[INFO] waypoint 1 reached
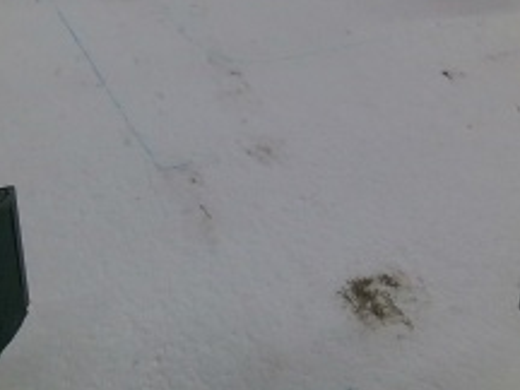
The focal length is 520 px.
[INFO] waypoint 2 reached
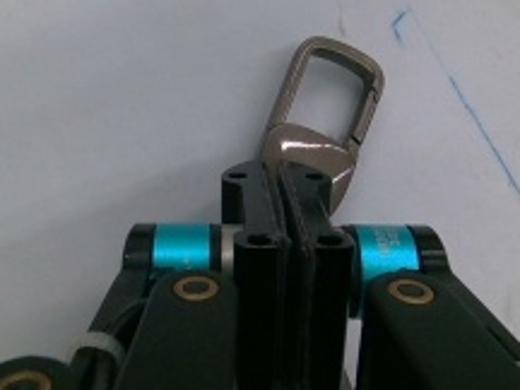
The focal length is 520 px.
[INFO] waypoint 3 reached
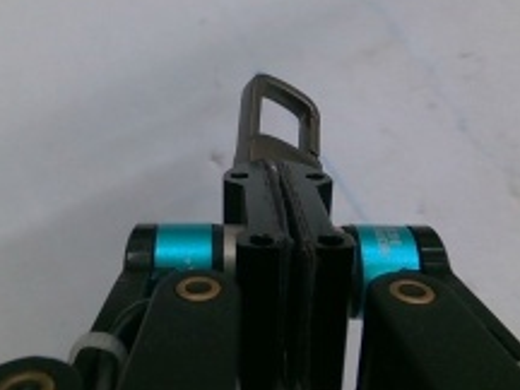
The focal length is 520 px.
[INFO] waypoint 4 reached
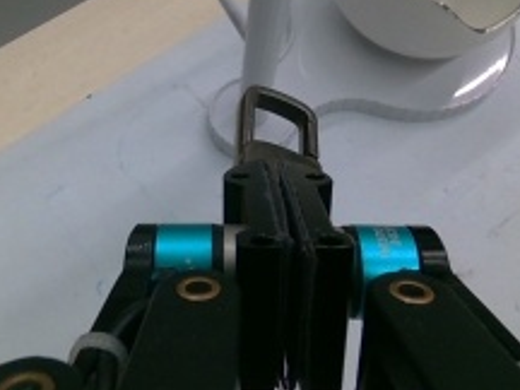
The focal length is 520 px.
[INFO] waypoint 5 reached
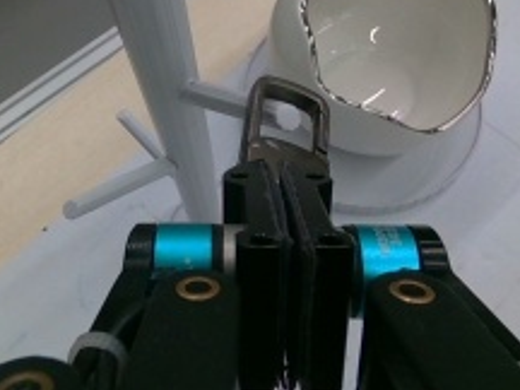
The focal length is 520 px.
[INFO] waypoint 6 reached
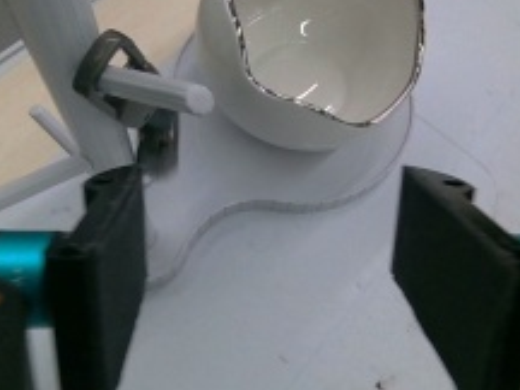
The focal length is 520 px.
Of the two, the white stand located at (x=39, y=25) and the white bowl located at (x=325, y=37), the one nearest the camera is the white stand.
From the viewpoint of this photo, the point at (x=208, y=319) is 31.0cm away.
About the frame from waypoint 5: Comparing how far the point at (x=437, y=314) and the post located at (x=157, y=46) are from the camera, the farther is the post located at (x=157, y=46).
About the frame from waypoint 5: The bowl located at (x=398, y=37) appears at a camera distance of 35.5cm.
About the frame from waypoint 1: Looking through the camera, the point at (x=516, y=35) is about 32.9cm away.
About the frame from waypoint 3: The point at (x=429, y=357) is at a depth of 6.3cm.
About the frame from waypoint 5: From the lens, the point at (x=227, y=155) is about 35.5cm away.
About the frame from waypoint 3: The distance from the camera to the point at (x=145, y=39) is 18.8cm.
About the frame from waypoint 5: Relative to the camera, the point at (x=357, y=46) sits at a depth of 35.9cm.
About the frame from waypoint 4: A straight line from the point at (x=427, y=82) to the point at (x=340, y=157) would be 8.3cm long.
